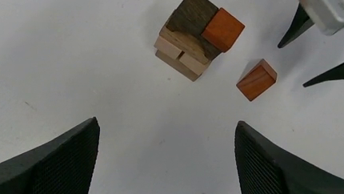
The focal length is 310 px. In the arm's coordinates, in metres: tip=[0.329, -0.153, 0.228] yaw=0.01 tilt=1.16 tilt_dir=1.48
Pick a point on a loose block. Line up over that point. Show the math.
Loose block: at (256, 79)
Where the gripper would land: (129, 153)
Offset right in the image ≈ 0.154 m
Offset up in the image ≈ 0.095 m
Image right, in the arm's axes = (cos(yaw), sin(yaw)) = (cos(0.01), sin(0.01)) = (1.000, 0.010)
Image up, in the arm's axes = (-sin(yaw), cos(yaw)) = (-0.010, 1.000)
Move = offset right × image right + offset up × image up = 0.154 × (1.000, 0.010) + 0.095 × (-0.010, 1.000) = (0.153, 0.097) m
Goal = tip + move = (0.329, -0.153) + (0.153, 0.097) = (0.482, -0.056) m
Distance to move = √(0.153² + 0.097²) = 0.181 m
Lined up already (within 0.02 m)? 0.181 ≥ 0.02, so no
